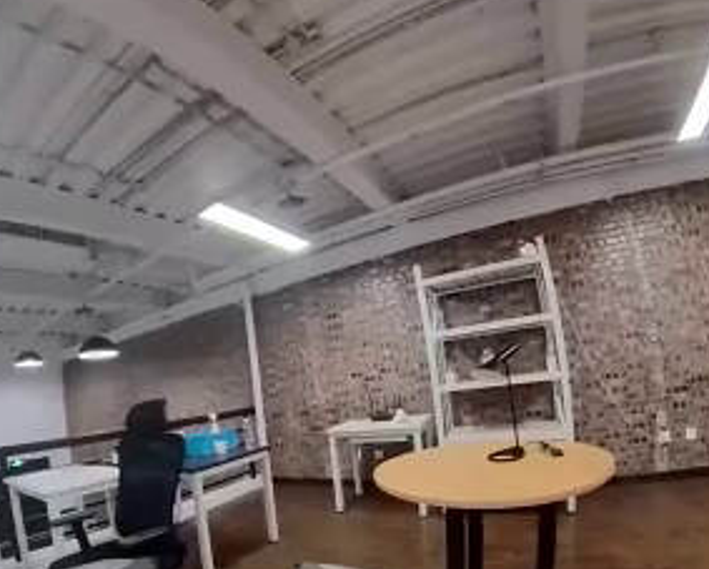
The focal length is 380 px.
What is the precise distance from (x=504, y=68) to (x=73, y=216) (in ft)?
10.820

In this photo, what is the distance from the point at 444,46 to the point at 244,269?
296.7 centimetres

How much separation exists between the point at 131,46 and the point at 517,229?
334.5 cm

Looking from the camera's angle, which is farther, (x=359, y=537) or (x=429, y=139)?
(x=429, y=139)

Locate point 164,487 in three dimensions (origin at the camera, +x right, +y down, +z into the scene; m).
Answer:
(-0.830, 0.920, 1.394)

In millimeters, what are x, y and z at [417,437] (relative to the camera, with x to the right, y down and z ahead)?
(534, 1165, 2895)

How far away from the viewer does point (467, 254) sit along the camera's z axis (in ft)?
12.469

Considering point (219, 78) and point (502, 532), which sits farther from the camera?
point (502, 532)

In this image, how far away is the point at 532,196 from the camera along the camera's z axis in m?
3.587

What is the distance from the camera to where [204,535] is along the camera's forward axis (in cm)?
183.1

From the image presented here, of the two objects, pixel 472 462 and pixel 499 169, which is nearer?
pixel 472 462

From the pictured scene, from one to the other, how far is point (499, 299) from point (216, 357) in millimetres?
3335

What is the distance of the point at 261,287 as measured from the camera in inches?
178.14

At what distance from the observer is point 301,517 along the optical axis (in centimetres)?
287.4

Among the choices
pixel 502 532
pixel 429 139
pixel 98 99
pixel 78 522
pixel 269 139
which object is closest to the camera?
pixel 78 522

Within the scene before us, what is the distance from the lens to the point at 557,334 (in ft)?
9.085

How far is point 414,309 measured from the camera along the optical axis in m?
3.865

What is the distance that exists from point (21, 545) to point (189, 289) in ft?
12.058

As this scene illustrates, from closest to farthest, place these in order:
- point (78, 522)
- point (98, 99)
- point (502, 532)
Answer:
point (78, 522)
point (98, 99)
point (502, 532)

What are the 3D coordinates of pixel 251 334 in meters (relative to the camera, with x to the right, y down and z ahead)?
(-1.211, 0.586, 4.412)

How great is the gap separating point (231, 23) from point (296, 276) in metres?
2.895

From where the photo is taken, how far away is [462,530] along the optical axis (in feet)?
4.410

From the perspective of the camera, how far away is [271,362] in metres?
4.338
